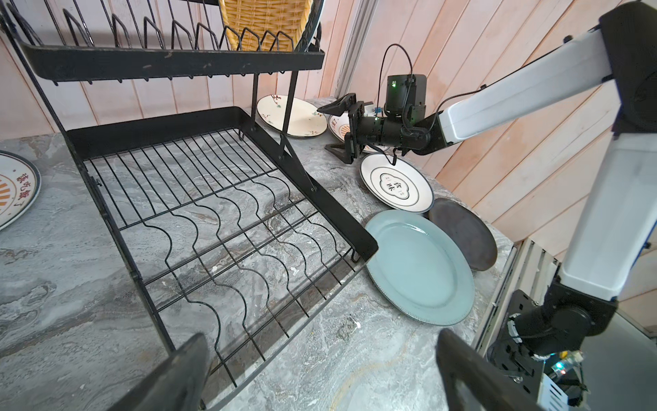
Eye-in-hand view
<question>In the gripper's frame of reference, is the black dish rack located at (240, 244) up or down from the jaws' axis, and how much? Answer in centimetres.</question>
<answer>12.3 down</answer>
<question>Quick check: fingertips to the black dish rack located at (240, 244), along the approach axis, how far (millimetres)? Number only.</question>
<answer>251</answer>
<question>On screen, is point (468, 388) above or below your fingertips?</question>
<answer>below</answer>
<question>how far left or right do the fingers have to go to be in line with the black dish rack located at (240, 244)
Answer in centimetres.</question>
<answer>12.7 to the left</answer>
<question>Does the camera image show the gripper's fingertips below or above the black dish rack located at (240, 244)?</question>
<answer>below</answer>
